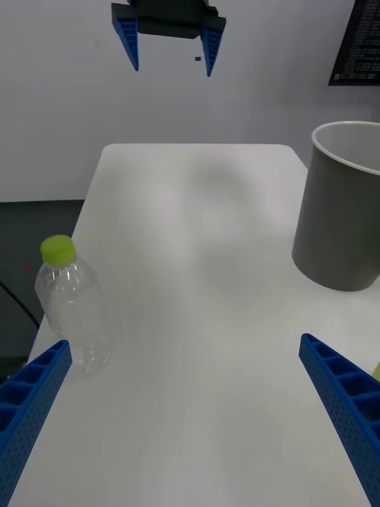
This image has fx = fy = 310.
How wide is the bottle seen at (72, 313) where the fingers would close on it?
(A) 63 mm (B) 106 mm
(A) 63 mm
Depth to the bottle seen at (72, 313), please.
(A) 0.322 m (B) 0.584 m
(A) 0.322 m
